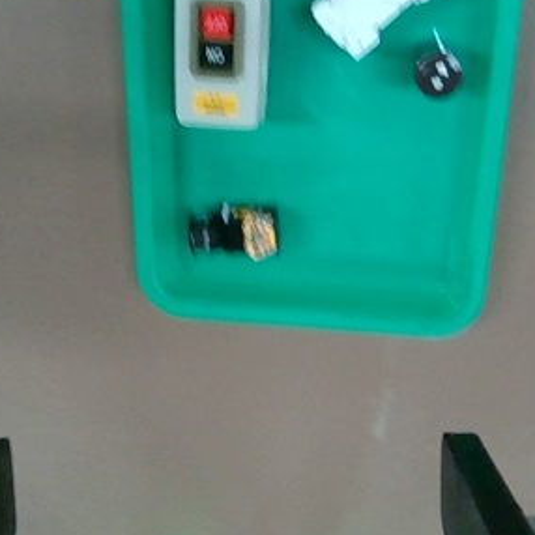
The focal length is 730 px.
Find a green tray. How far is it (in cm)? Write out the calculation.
Pixel: (376, 171)
Edge pixels: (128, 94), (509, 102)
Size in pixels = sqrt((509 - 128)^2 + (102 - 94)^2) = 381 px
Real size ≈ 26.1 cm
Depth = focal length * real size / size in pixels = 730 * 26.1 / 381 = 50.0 cm
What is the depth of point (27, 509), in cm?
70.5
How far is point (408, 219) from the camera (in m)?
0.55
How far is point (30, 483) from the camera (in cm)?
69.2
